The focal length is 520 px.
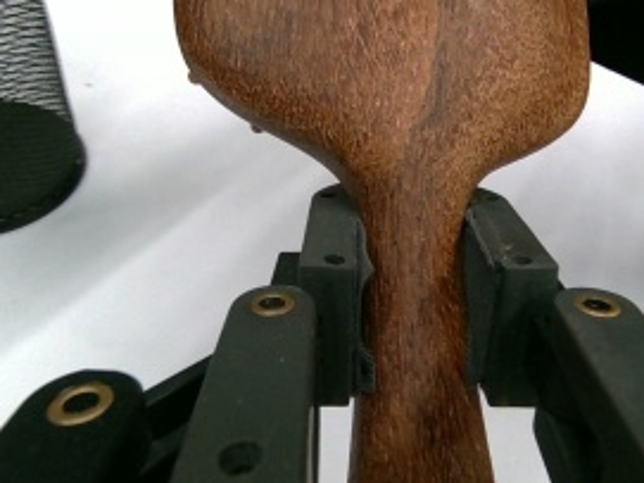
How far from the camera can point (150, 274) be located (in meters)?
0.222

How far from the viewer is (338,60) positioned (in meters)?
0.078

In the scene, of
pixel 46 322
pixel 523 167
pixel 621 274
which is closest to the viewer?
pixel 46 322

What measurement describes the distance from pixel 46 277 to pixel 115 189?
52mm

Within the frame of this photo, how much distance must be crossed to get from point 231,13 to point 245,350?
0.167 ft

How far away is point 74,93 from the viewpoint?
0.284m

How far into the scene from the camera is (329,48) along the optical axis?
7.9cm

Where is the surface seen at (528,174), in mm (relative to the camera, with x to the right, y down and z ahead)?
(123, -40, 296)

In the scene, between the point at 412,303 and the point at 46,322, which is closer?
the point at 412,303

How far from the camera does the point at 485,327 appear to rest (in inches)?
2.92

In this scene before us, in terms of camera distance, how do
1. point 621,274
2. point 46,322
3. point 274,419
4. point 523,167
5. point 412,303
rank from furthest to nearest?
point 523,167, point 621,274, point 46,322, point 412,303, point 274,419

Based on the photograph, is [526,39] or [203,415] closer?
[203,415]

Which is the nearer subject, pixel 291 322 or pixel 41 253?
pixel 291 322

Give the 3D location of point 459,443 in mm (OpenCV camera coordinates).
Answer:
(20, 29, 73)

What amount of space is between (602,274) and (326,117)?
232 mm

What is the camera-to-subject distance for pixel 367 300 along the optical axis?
80 millimetres

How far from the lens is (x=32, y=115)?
205 mm

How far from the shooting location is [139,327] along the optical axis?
20.7 centimetres

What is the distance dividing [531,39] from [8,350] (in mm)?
198

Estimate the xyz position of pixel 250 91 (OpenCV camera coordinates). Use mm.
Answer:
(-11, -23, 79)

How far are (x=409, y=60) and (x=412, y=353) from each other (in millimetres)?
45

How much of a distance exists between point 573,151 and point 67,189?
28.9 centimetres

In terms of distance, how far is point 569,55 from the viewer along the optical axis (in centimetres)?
8.2
